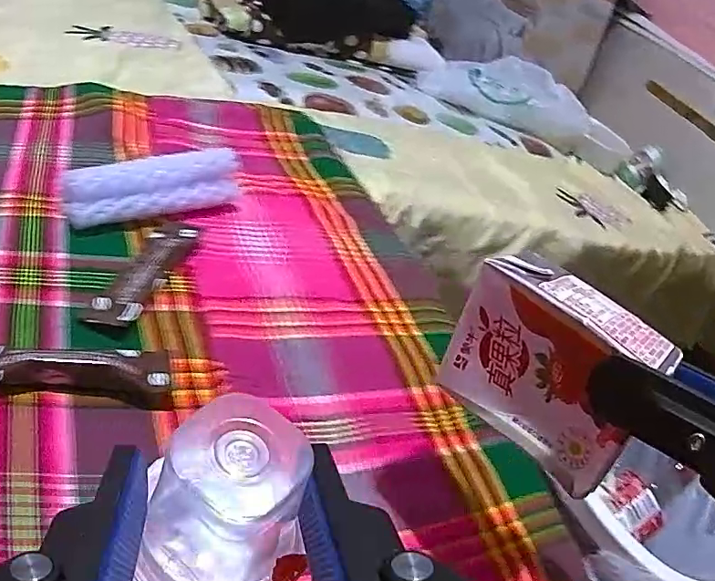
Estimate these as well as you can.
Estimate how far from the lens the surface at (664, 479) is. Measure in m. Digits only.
0.396

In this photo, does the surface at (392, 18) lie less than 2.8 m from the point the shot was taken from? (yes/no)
Yes.

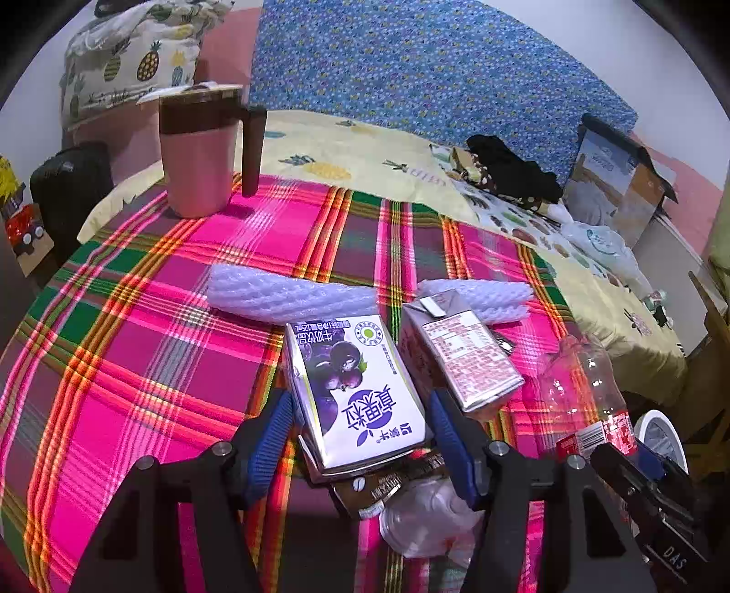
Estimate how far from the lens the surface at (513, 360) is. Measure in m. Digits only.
0.207

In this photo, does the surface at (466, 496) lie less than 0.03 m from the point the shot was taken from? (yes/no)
No.

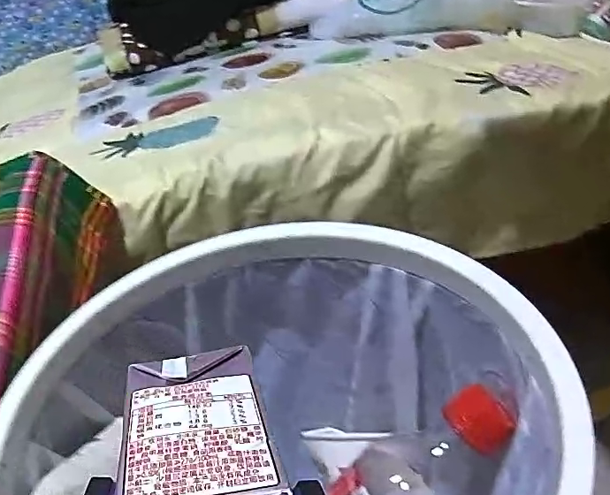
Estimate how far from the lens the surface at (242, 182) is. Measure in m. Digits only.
0.565

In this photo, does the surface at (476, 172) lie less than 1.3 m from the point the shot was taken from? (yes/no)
Yes.

